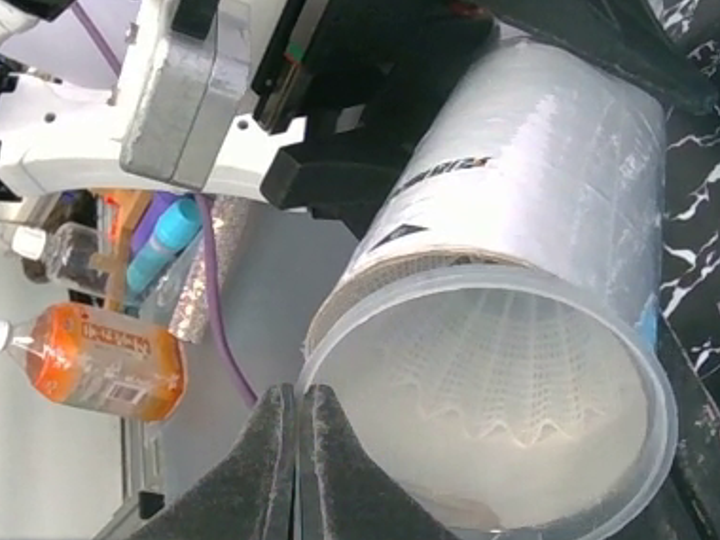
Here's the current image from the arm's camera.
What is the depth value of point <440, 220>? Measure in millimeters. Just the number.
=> 159
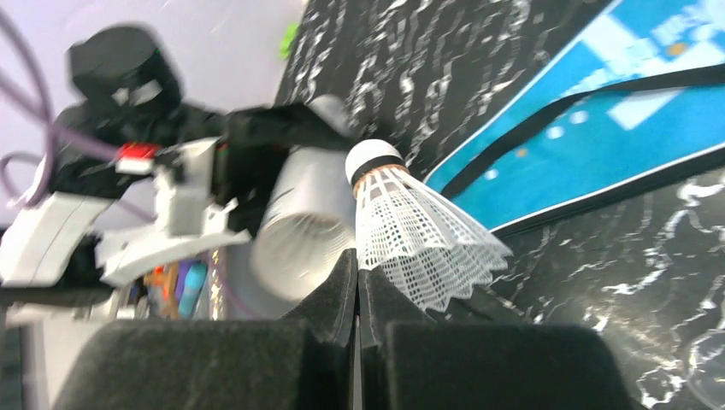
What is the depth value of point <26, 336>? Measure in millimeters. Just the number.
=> 2252
